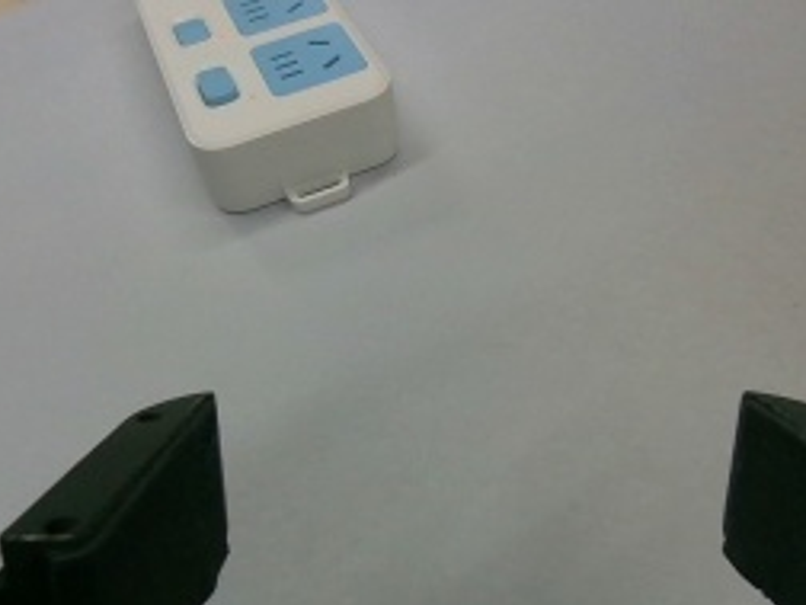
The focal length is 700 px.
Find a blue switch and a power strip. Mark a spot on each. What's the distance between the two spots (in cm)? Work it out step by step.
Blue switch: pixel (215, 88), depth ≈ 23.4 cm
Power strip: pixel (273, 72), depth ≈ 23.8 cm
Gap in the image plane ≈ 2.0 cm
Depth gap = 23.8 - 23.4 = 0.4 cm
Straight-line distance = √(gap in the image plane² + depth gap²) = √(2.0² + 0.4²) = 2.0 cm
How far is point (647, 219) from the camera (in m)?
0.227
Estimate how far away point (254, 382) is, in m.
0.202
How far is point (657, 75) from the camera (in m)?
0.270
